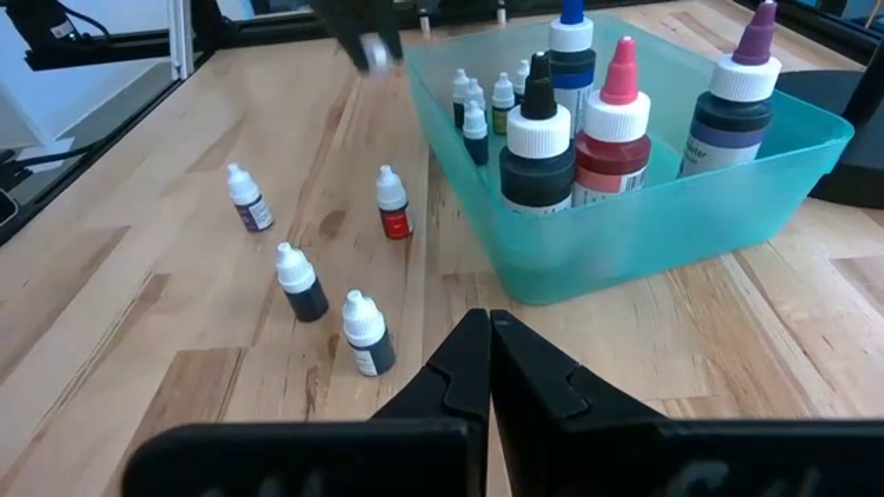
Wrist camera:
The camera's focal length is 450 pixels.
check: width of the white cap seen at (363,318) < 3 cm? Yes or no? Yes.
What is the Euclidean distance between the red-filled bottle seen at (612,142) and the teal bin seen at (575,250) in centimetres? No need to be exact. Reply in plain English. About 5 cm apart.
